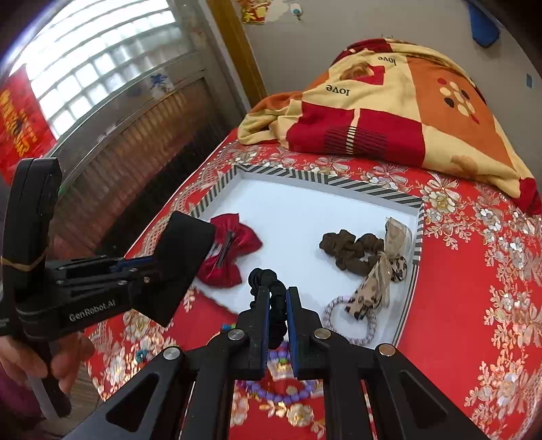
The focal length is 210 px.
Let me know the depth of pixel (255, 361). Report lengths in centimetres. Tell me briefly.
Roughly 6.3 cm.
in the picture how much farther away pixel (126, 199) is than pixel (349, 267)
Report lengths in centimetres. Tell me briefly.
22.0 cm farther.
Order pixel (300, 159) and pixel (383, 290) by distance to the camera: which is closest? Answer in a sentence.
Pixel (383, 290) is closer to the camera.
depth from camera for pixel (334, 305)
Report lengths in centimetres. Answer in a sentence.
The depth is 21.5 cm.
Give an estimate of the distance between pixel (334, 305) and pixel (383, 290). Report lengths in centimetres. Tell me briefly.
Approximately 5.8 cm.
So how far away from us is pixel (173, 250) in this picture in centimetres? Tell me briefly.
Close to 17.7 cm.
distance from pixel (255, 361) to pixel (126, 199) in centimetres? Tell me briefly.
56.2 cm
